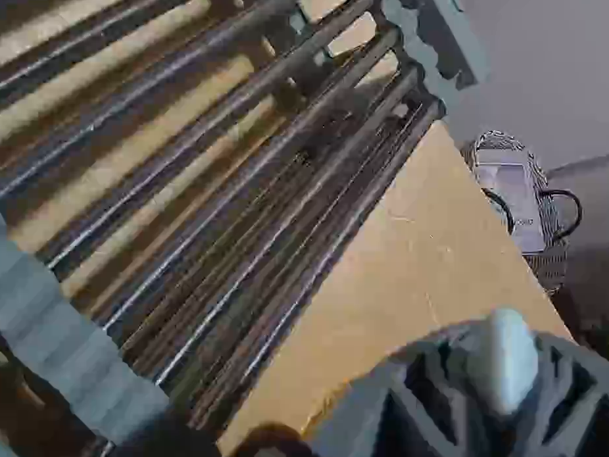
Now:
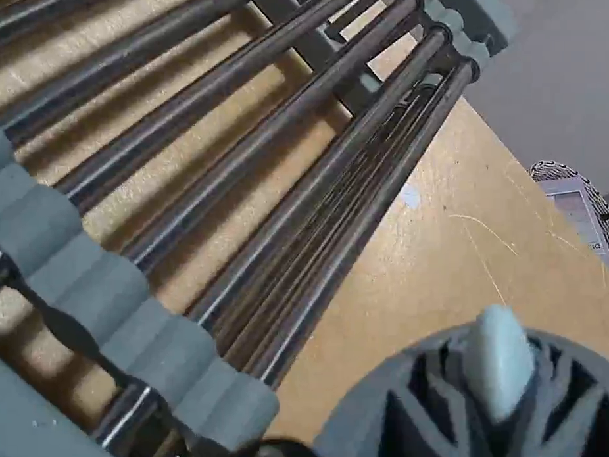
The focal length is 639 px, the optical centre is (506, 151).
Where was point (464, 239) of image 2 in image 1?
[403, 244]
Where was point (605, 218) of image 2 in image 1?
[543, 195]
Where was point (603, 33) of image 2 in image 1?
[575, 15]
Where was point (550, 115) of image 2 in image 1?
[509, 84]
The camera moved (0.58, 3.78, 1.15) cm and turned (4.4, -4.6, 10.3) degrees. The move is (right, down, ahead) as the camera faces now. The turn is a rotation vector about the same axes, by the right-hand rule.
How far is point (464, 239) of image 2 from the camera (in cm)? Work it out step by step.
Same point in image 1: (403, 244)
Lens distortion: small
Without the rotation = (403, 244) rotated by (-4.4, 4.6, -10.3) degrees = (476, 306)
Parallax in y = 306 - 239 = 67 px
Pixels from centre = 306 - 151 = 155 px
Depth = (focal length * move down - pixels from centre * move ahead) / parallax = (639 * 3.78 - 155 * 1.15) / 67 = (2415.42 - 178.25) / 67 = 2237.17 / 67 = 33.4 cm
